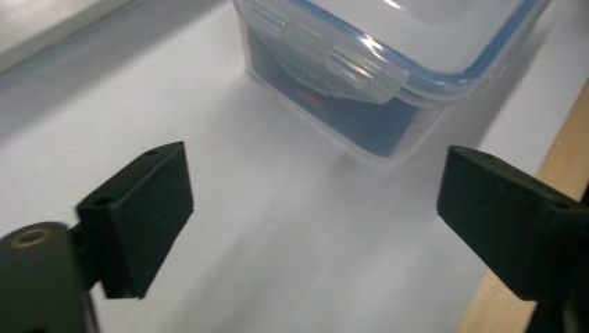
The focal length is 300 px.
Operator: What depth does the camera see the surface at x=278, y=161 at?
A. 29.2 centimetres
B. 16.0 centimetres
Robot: B
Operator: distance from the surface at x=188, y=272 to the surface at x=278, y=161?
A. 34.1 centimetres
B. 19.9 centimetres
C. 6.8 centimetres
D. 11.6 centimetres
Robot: C
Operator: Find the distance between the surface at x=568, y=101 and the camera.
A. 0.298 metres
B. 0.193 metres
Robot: B
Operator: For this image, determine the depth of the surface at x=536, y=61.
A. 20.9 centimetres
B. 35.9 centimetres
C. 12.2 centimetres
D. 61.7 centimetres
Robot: A
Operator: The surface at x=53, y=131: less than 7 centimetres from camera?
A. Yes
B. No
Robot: B
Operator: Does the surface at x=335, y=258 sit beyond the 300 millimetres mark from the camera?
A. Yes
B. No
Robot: B
